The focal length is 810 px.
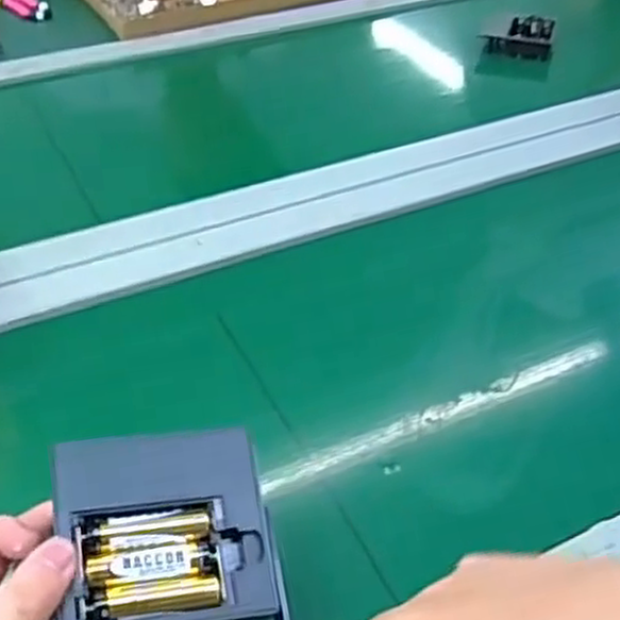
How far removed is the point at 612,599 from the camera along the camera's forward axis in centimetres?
21.5

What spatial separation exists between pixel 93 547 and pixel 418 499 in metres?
0.181

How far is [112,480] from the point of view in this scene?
330 millimetres

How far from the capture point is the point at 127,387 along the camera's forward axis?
2.045ft

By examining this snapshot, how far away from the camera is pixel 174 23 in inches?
36.26

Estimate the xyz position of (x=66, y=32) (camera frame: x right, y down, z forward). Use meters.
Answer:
(-0.280, -0.318, 0.958)

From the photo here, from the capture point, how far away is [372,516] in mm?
417

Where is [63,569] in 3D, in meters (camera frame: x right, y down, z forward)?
(-0.092, 0.097, 0.297)

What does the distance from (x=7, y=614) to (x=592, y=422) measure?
0.313 m

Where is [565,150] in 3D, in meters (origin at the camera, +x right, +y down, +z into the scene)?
(0.233, -0.145, 0.737)

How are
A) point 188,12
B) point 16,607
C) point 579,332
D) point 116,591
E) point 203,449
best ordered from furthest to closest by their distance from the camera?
point 188,12
point 579,332
point 203,449
point 116,591
point 16,607

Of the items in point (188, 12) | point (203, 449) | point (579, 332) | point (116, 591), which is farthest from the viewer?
point (188, 12)

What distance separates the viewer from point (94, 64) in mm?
873

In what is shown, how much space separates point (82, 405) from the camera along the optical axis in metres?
0.619

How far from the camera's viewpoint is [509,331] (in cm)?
54.0

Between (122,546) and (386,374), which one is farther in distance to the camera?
(386,374)

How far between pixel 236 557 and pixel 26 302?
0.307 m

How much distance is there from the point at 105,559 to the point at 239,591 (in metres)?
0.055

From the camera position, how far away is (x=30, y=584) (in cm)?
28.6

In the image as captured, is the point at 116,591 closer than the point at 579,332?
Yes

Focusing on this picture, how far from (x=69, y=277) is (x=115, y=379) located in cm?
9.3

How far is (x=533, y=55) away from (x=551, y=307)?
441mm

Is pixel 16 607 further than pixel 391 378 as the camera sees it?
No
